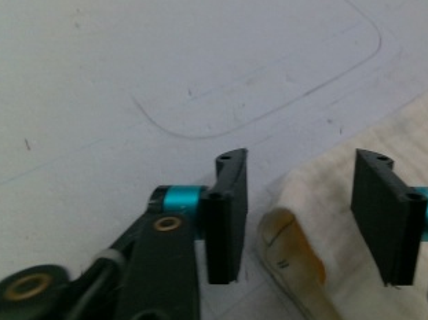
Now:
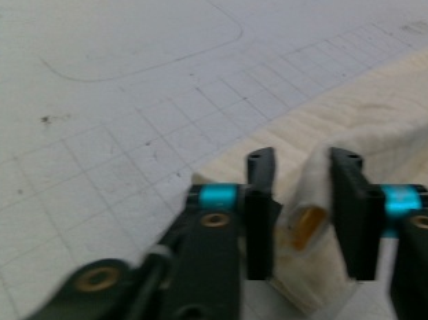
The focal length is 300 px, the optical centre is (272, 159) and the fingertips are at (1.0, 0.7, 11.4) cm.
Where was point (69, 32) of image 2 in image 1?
[162, 49]
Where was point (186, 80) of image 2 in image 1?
[325, 132]
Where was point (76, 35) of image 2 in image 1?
[171, 53]
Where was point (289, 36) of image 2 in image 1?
out of view
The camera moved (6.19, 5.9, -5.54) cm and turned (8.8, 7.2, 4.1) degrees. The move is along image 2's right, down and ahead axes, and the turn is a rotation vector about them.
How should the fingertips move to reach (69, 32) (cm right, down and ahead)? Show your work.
Same point in image 1: (162, 49)
Lens distortion: small
Corrected for the turn = (162, 49) rotated by (-8.8, -7.2, -4.1) degrees = (116, 104)
Shift in y = 104 − 32 = 72 px
Pixels from centre = 104 − 159 = -55 px
Depth = (focal length × move down − pixels from centre × move ahead) / shift = (300 × 5.9 − (-55) × (-5.54)) / 72 = (1770 − 304.7) / 72 = 1465.3 / 72 = 20.4 cm
Right of the camera ≈ -14.0 cm
Down from the camera ≈ -8.7 cm
From the fingertips = (right, down, depth) − fingertips = (-14.0, -8.7, 20.4) − (1.0, 0.7, 11.4) = (-15.0, -9.4, 9.0) cm
Between the fingers? no
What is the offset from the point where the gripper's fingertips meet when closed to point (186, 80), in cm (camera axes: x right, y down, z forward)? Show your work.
Same point in image 1: (325, 132)
Lens distortion: small
Corrected for the turn = (325, 132) rotated by (-8.8, -7.2, -4.1) degrees = (286, 176)
Shift in x = 286 − 186 = 100 px
Pixels from centre = 286 − 272 = 14 px
Depth = (focal length × move right − pixels from centre × move ahead) / shift = (300 × 6.19 − 14 × (-5.54)) / 100 = (1857 − (-77.56)) / 100 = 1934.56 / 100 = 19.3 cm
Right of the camera = (x − centre x) × depth / focal length = (186 − 272) × 19.3 / 300 = -5.5 cm
Down from the camera = (y − centre y) × depth / focal length = (80 − 159) × 19.3 / 300 = -5.1 cm
From the fingertips = (right, down, depth) − fingertips = (-5.5, -5.1, 19.3) − (1.0, 0.7, 11.4) = (-6.5, -5.8, 7.9) cm
Between the fingers? no
